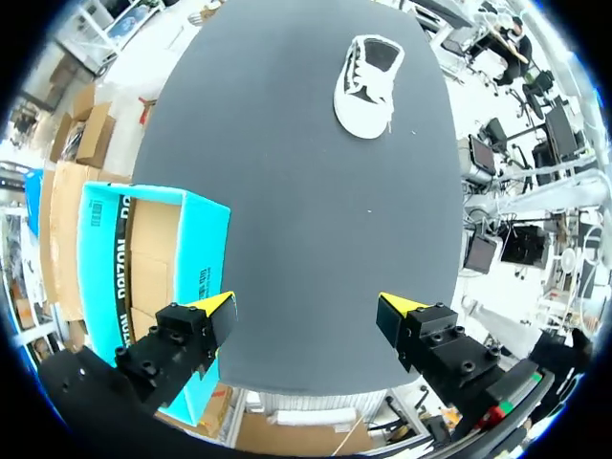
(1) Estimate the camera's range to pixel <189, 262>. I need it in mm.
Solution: 185 mm.
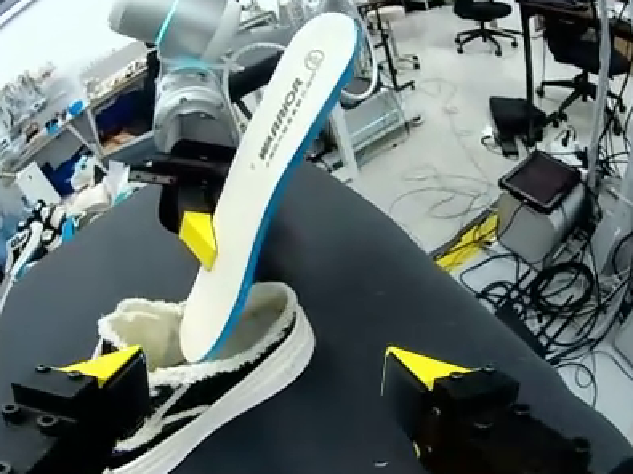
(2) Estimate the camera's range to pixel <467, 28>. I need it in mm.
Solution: 3254 mm.
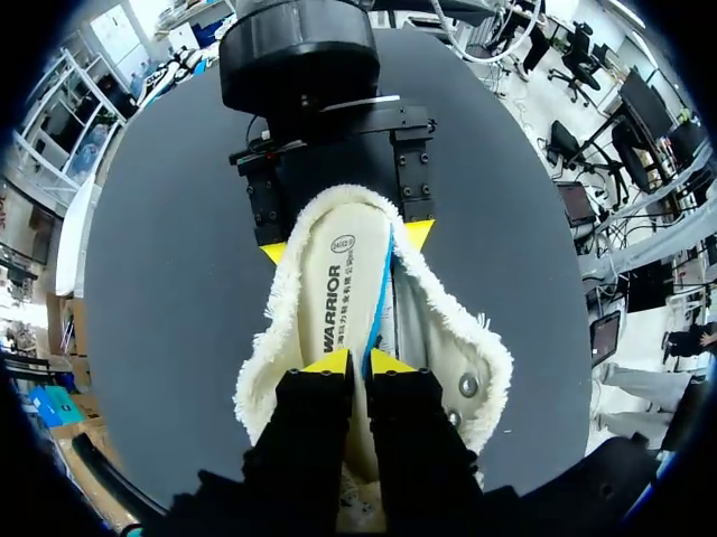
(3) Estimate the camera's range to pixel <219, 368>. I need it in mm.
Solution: 159 mm.
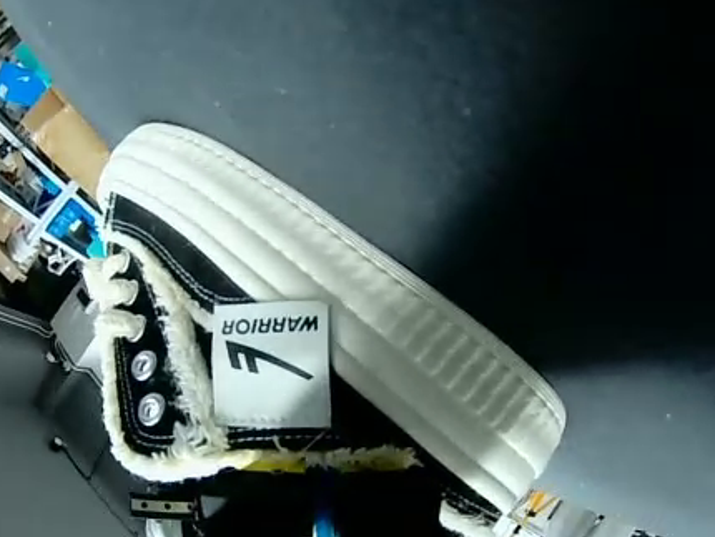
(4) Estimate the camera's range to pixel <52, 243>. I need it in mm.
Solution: 2123 mm.
